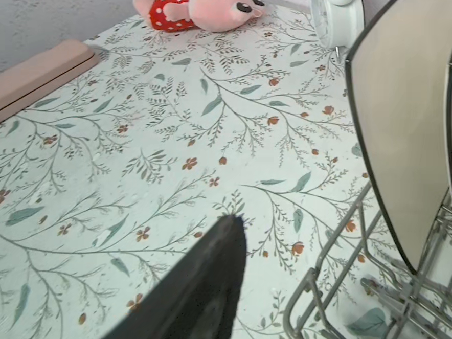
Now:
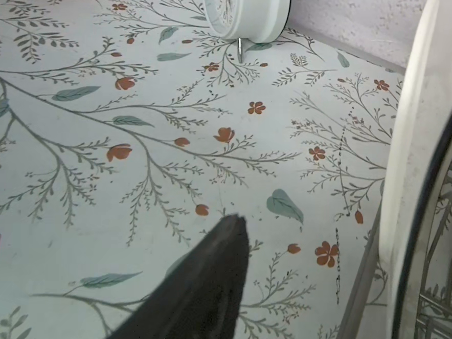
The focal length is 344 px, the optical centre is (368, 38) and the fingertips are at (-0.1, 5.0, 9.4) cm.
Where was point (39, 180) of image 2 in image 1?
[238, 134]
